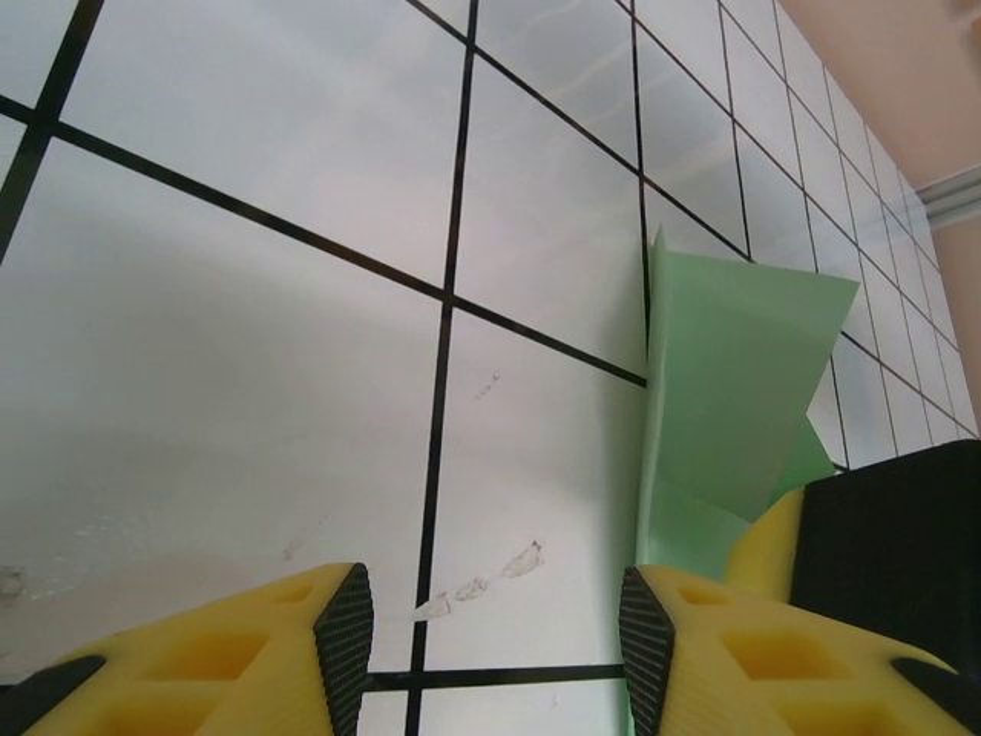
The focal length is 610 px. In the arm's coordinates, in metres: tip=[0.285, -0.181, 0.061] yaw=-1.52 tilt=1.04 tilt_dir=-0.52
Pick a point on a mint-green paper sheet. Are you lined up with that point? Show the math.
Mint-green paper sheet: pixel (707, 440)
Going straight down, the gripper lands at: (324, 591)
Gap right in the picture: about 0.129 m
Gap up in the picture: about 0.051 m
Picture right, in the arm's axes = (cos(yaw), sin(yaw)) = (cos(-1.52), sin(-1.52)) = (0.051, -0.999)
Picture up, in the arm's axes = (-sin(yaw), cos(yaw)) = (0.999, 0.051)
Move = gap right * picture right + gap up * picture up = 0.129 * (0.051, -0.999) + 0.051 * (0.999, 0.051) = (0.058, -0.126) m
Goal = tip + move = (0.285, -0.181) + (0.058, -0.126) = (0.343, -0.307) m
Distance to move = sqrt(0.058^2 + (-0.126)^2) = 0.139 m
Lined up (within 0.02 m)? 0.139 >= 0.02, so no
